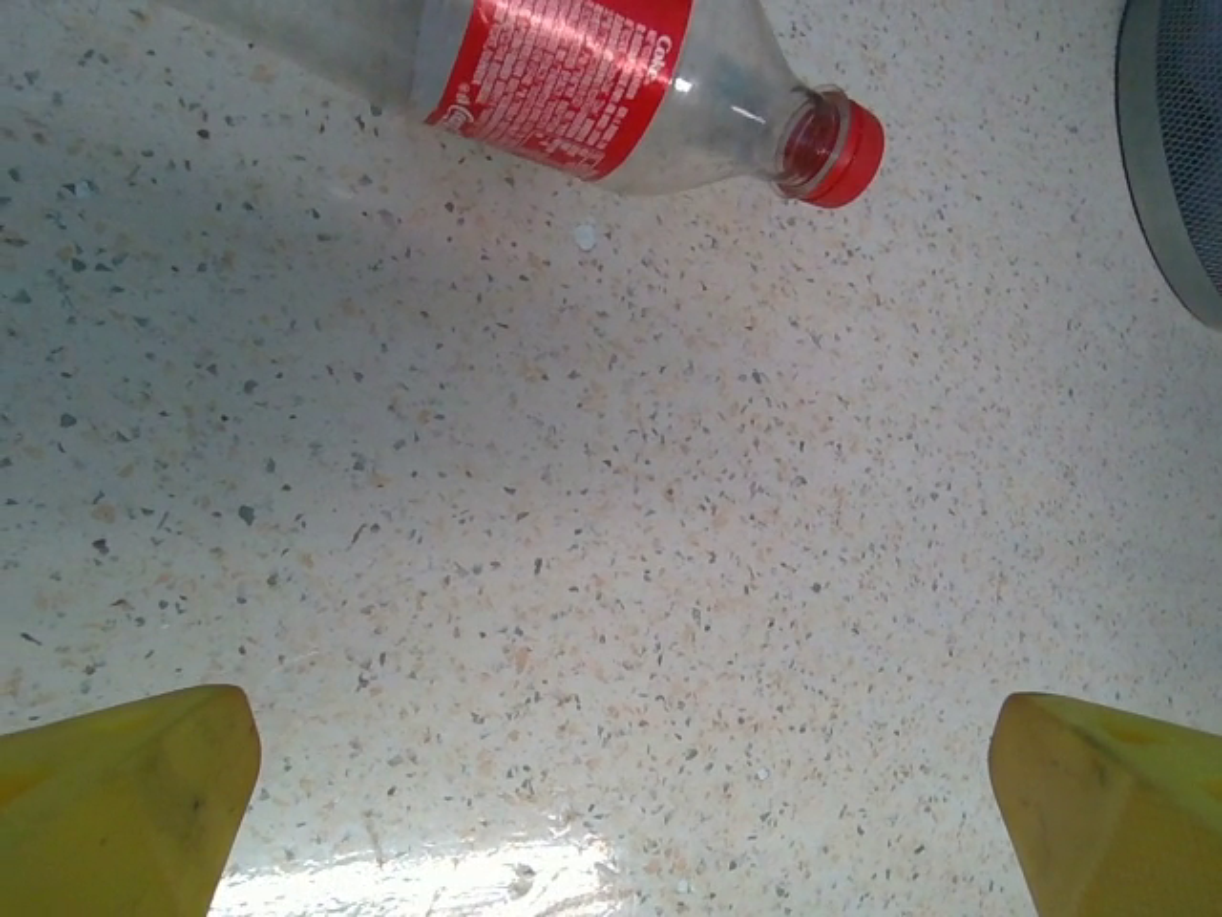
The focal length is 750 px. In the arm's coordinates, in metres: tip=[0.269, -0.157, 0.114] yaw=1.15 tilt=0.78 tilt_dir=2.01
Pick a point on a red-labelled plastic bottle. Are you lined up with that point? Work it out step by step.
Red-labelled plastic bottle: pixel (594, 98)
Going straight down, the gripper lands at: (394, 629)
Offset right in the picture ≈ 0.023 m
Offset up in the picture ≈ 0.114 m
Picture right, in the arm's axes = (cos(yaw), sin(yaw)) = (cos(1.15), sin(1.15)) = (0.408, 0.913)
Picture up, in the arm's axes = (-sin(yaw), cos(yaw)) = (-0.913, 0.408)
Move = offset right × picture right + offset up × picture up = 0.023 × (0.408, 0.913) + 0.114 × (-0.913, 0.408) = (-0.095, 0.068) m
Target = tip + move = (0.269, -0.157) + (-0.095, 0.068) = (0.174, -0.089) m
Length of the move = √((-0.095)² + 0.068²) = 0.117 m
Lined up (within 0.02 m)? 0.117 ≥ 0.02, so no
